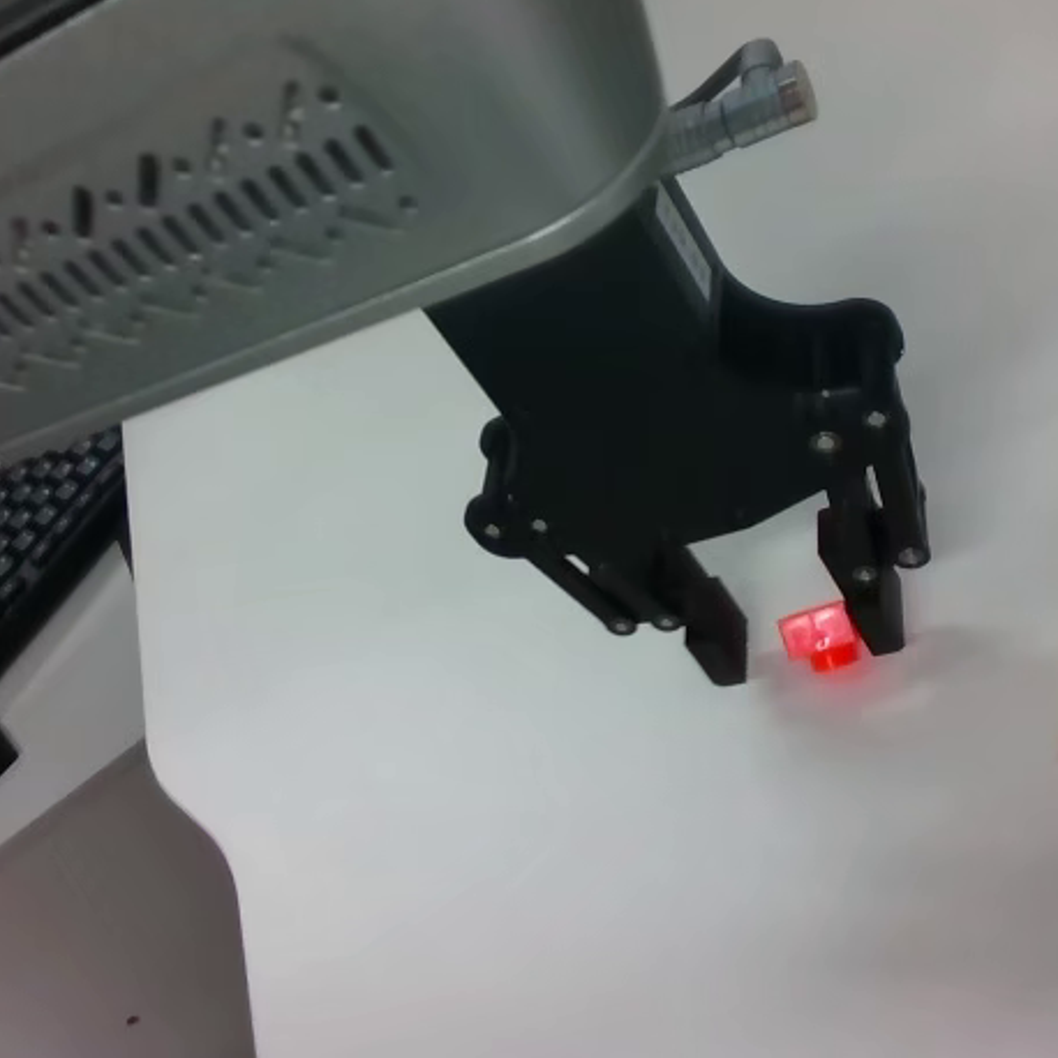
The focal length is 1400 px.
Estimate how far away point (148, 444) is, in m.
0.49
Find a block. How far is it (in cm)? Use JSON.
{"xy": [821, 634], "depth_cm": 30.6}
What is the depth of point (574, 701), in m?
0.34
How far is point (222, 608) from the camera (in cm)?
42.7
